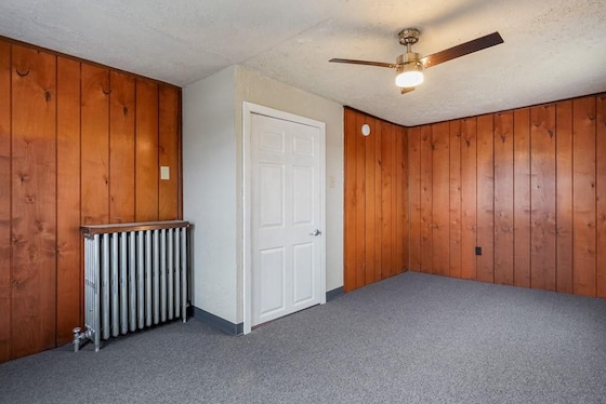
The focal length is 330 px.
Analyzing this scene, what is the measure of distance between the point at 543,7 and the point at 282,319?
3095 mm

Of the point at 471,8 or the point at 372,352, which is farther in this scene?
the point at 372,352

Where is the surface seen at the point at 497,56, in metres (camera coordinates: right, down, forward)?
(1.56, -1.17, 2.58)

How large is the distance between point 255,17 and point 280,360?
7.72 ft

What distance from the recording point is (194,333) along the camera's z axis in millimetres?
2864

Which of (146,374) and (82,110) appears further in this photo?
(82,110)

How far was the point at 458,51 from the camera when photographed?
194cm

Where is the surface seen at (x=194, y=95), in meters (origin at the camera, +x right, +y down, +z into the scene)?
(-1.07, -1.05, 3.23)

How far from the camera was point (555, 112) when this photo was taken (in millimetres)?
3872

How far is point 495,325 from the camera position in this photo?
293cm

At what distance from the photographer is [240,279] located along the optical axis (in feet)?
9.40

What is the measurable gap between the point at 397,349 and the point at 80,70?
133 inches

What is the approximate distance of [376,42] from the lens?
2338mm

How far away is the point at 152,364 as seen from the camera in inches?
91.9

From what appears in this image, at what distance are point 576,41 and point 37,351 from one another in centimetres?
464

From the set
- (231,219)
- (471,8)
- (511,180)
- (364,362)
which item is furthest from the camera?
(511,180)

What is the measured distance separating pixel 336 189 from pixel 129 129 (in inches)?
87.4

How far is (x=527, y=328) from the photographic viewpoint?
2.85 m

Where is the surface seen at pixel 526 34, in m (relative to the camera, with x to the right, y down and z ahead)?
(1.56, -1.17, 2.23)

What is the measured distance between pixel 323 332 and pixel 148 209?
6.48 feet

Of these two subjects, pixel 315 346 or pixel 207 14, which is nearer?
pixel 207 14

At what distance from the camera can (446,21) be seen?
205 cm

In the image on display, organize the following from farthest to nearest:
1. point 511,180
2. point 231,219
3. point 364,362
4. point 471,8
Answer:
point 511,180 > point 231,219 > point 364,362 > point 471,8
